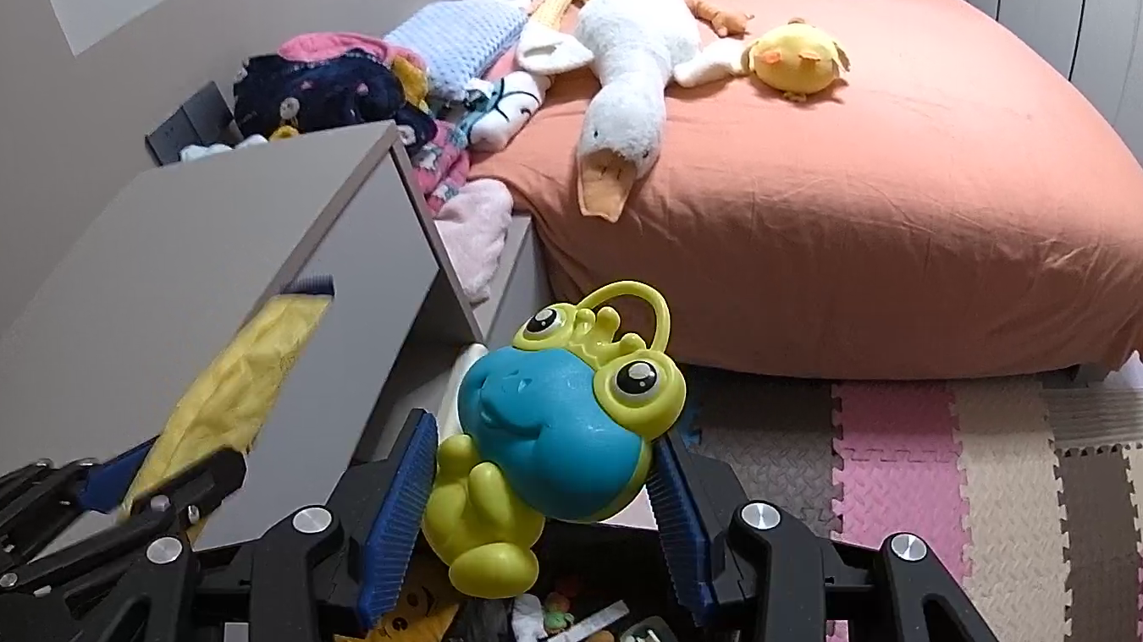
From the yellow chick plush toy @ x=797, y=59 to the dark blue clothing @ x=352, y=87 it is 80.2cm.
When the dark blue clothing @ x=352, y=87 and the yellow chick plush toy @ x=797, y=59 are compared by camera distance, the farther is the yellow chick plush toy.
